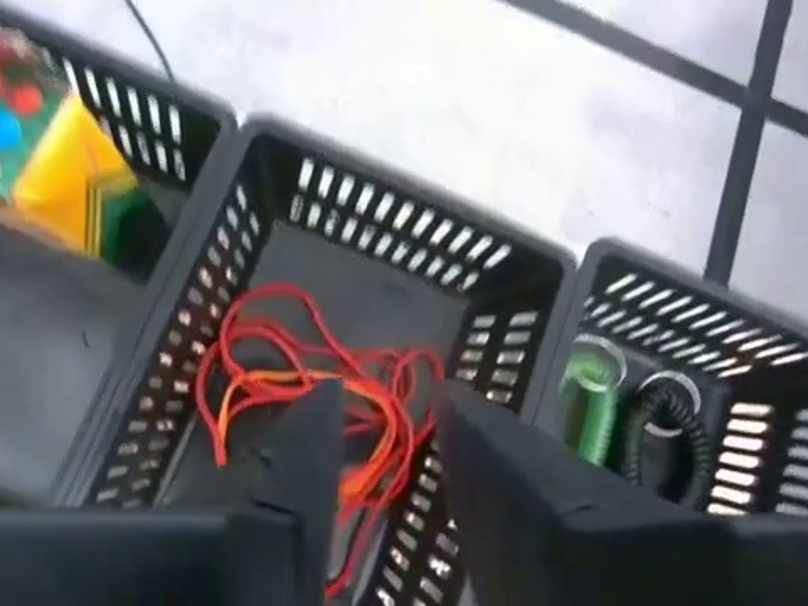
Which side should I shove the basket at <792, 386> from, left or right, so it slides out of the frame across the closer side edge?
left
Which half of the photo could you skip when looking for the black coil at <660, 398>, left or right?
left
